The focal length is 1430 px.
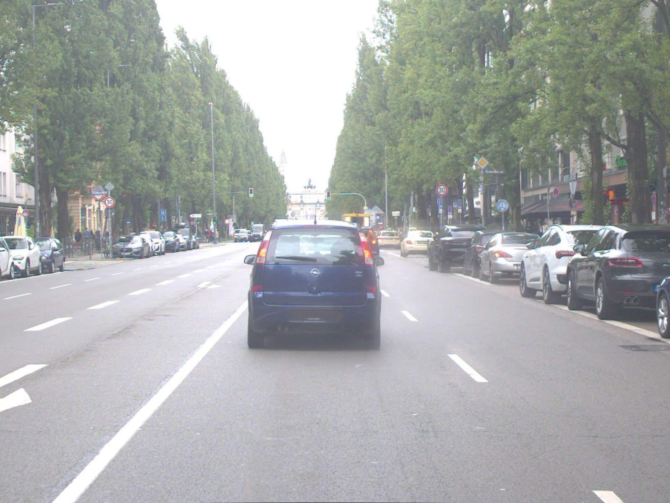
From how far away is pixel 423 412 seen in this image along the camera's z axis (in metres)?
11.9

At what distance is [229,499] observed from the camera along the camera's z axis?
797cm

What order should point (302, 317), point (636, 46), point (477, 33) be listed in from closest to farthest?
point (302, 317)
point (636, 46)
point (477, 33)

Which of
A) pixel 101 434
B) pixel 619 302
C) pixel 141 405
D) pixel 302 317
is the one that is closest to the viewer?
pixel 101 434

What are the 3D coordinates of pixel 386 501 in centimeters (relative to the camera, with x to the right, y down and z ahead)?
(28, 137, 795)

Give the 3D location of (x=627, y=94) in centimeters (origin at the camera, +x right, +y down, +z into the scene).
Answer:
(898, -478, 4422)

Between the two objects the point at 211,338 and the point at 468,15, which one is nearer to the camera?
the point at 211,338

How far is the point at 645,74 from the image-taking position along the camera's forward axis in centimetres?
3818

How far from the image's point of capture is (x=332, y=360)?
16.5 metres

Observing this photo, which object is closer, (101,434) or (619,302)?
(101,434)

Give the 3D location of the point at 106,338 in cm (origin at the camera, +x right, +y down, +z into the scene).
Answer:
(-311, 117, 1955)

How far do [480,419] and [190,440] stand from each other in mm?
2575

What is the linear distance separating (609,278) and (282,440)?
47.2 ft

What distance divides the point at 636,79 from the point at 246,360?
25.3 m

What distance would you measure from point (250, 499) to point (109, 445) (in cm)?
237

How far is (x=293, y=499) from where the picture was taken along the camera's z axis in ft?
26.5

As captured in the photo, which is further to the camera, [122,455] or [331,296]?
[331,296]

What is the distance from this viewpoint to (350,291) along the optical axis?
1703 centimetres

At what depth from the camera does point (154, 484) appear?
8.56 metres

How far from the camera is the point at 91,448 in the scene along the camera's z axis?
385 inches

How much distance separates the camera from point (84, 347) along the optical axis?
18.2 metres

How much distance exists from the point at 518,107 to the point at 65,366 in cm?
4032

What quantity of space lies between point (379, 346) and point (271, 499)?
9300 mm
